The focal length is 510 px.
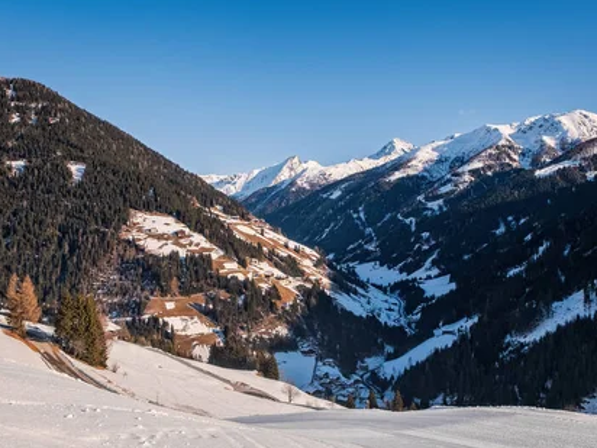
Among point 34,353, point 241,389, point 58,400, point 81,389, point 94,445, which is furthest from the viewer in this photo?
point 241,389

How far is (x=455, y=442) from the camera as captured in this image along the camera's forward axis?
21.4m

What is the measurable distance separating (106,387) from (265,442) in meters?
42.4

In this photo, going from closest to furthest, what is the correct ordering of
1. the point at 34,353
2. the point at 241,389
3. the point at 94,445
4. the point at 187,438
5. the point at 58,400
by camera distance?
the point at 94,445, the point at 187,438, the point at 58,400, the point at 34,353, the point at 241,389

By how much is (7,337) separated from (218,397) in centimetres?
2594

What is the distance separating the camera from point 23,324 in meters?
70.8

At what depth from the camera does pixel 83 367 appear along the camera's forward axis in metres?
58.9

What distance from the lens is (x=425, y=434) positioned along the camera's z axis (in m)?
24.7

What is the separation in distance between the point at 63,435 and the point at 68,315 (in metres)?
58.5

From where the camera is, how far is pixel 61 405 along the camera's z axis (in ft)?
61.3

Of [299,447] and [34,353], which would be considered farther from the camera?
[34,353]

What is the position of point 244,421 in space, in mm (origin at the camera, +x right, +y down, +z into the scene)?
(-4229, 15457, 39722)

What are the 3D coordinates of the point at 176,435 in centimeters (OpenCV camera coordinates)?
(-364, 632, 1518)

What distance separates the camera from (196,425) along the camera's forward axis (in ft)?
60.9

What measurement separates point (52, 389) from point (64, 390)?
2.39 feet

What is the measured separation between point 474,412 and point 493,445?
14595mm

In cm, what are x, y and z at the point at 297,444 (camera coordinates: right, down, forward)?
(-1, 733, 1679)

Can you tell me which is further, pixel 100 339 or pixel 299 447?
pixel 100 339

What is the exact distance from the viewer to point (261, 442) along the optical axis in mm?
16154

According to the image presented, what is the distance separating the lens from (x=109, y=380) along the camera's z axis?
56978 millimetres

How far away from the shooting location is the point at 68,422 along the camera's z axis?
1488 centimetres

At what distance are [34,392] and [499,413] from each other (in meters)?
26.1

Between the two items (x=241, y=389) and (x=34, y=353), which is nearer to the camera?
(x=34, y=353)
